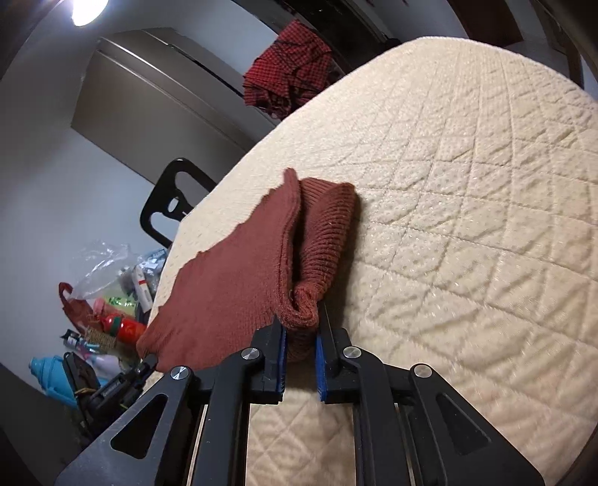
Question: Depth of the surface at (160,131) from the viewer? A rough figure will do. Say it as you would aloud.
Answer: ninety-one centimetres

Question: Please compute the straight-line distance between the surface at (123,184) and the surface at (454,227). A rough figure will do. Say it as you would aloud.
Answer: one hundred forty-five centimetres

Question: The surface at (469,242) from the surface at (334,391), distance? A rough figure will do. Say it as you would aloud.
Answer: ten centimetres

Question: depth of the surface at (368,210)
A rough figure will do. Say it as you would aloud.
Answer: seventeen centimetres

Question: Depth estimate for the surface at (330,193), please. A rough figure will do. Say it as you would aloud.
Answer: seventeen centimetres

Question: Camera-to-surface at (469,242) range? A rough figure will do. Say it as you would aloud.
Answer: ten centimetres

